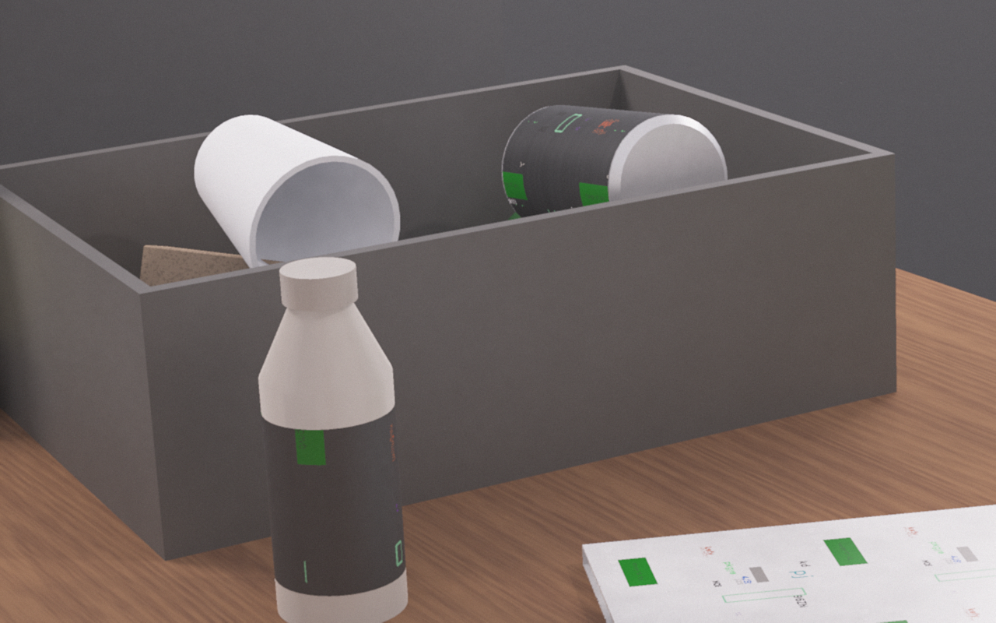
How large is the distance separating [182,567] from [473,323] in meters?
0.17

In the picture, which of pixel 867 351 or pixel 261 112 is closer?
pixel 867 351

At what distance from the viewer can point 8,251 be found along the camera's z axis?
4.215 feet

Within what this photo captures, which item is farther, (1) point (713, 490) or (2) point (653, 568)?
(1) point (713, 490)

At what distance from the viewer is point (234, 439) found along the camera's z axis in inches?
45.13

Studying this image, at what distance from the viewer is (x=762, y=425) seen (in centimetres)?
126.9

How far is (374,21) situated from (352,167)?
570 millimetres

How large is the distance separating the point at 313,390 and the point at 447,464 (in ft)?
0.57

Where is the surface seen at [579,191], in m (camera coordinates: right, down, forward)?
(0.040, -0.058, 1.296)

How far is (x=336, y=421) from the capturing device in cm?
104.0

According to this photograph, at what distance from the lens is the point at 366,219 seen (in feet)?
4.16

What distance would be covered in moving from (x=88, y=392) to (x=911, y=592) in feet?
1.27

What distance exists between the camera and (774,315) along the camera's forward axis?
4.135 ft

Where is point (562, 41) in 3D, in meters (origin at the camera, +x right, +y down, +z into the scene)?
(0.143, -0.594, 5.875)

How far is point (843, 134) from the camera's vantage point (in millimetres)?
4925

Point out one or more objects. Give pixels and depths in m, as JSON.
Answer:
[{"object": "cup", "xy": [302, 204], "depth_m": 1.312}, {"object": "bottle", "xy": [331, 455], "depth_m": 1.044}]

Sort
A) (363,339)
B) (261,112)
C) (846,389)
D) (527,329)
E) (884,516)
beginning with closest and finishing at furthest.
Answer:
(363,339), (884,516), (527,329), (846,389), (261,112)

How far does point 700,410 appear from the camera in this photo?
1254 mm
